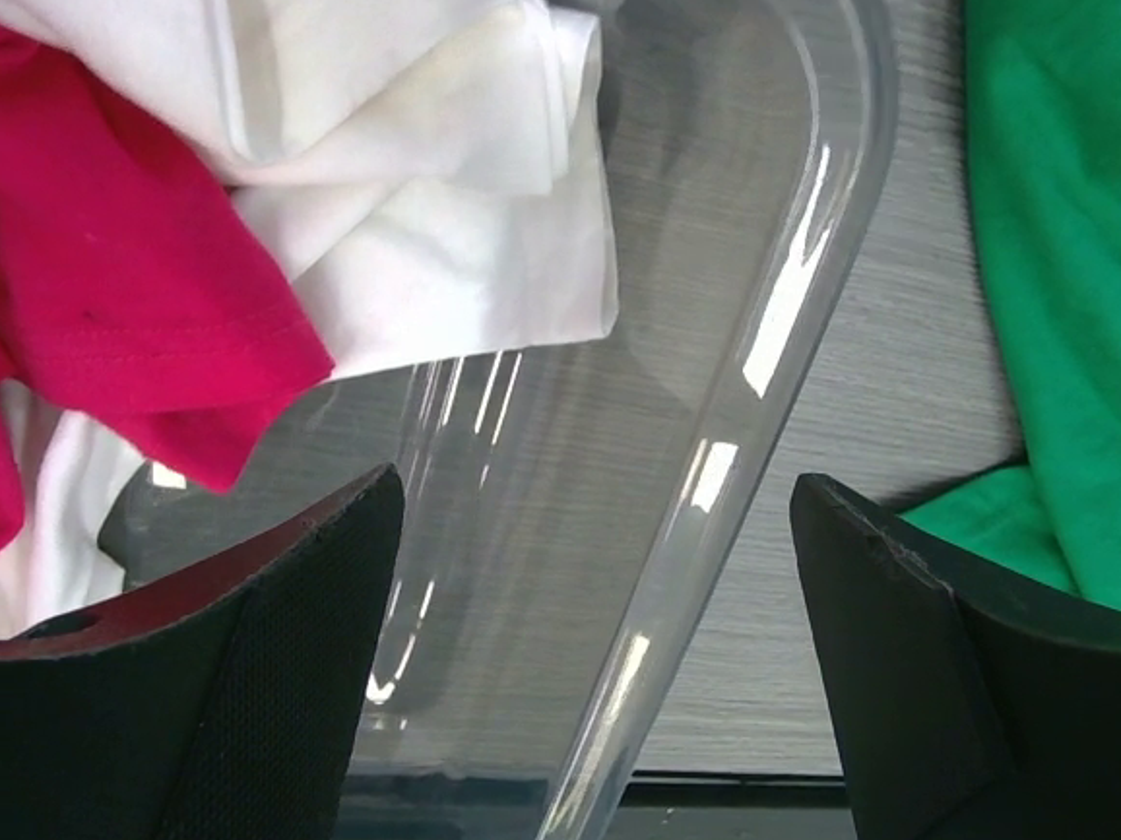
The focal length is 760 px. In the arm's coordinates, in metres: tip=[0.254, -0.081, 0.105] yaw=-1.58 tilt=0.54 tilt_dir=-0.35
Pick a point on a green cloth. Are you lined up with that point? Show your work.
Green cloth: pixel (1098, 24)
Going straight down, the gripper lands at: (546, 344)
Gap right in the image ≈ 0.137 m
Gap up in the image ≈ 0.089 m
Image right, in the arm's axes = (cos(yaw), sin(yaw)) = (cos(-1.58), sin(-1.58)) = (-0.009, -1.000)
Image up, in the arm's axes = (-sin(yaw), cos(yaw)) = (1.000, -0.009)
Move = gap right × image right + gap up × image up = 0.137 × (-0.009, -1.000) + 0.089 × (1.000, -0.009) = (0.088, -0.138) m
Goal = tip + move = (0.254, -0.081) + (0.088, -0.138) = (0.342, -0.219) m
Length of the move = √(0.088² + (-0.138)²) = 0.164 m
Lined up (within 0.02 m)? 0.164 ≥ 0.02, so no
